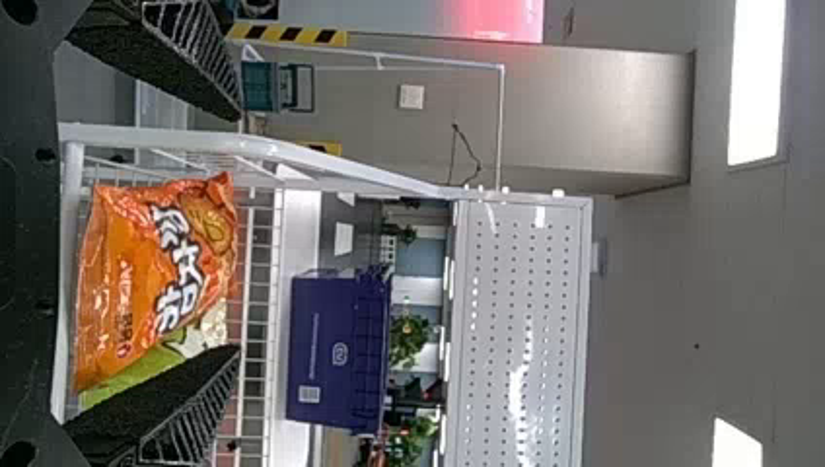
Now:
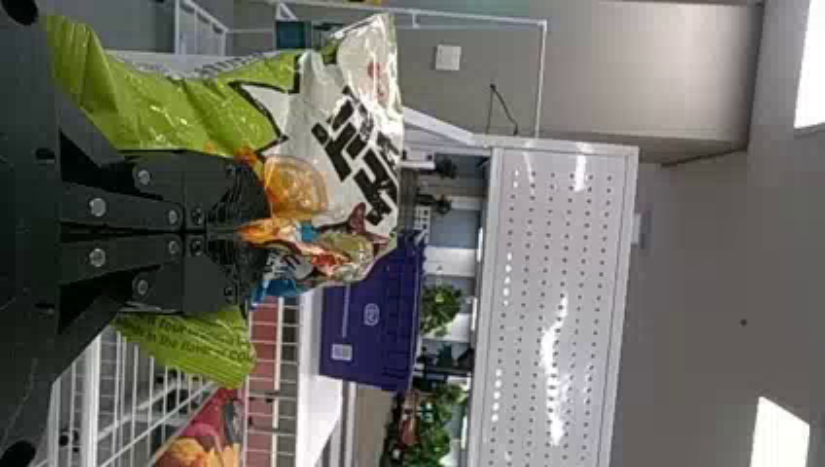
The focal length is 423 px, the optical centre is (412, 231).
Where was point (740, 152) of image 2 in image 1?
[684, 185]
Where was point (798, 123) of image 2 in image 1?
[731, 161]
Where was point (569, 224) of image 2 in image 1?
[531, 272]
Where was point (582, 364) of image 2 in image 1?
[550, 406]
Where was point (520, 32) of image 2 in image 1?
[479, 74]
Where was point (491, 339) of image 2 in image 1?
[461, 385]
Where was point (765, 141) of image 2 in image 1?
[704, 176]
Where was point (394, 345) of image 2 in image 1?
[363, 384]
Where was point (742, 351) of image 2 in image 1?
[697, 374]
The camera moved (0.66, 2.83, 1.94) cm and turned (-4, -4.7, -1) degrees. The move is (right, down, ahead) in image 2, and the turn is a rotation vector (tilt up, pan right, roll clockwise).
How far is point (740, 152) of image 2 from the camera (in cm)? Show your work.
In image 1: (684, 185)
Lens distortion: small
Corrected for the turn = (684, 185) rotated by (4, 4.7, 1) degrees = (740, 157)
Parallax in y = 157 - 152 = 5 px, too small to triangulate
Depth by eye ≈ 211.0 cm
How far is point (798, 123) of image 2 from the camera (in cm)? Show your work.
In image 1: (731, 161)
Lens distortion: small
Corrected for the turn = (731, 161) rotated by (4, 4.7, 1) degrees = (796, 131)
Parallax in y = 131 - 123 = 8 px, too small to triangulate
Depth by eye ≈ 177.7 cm
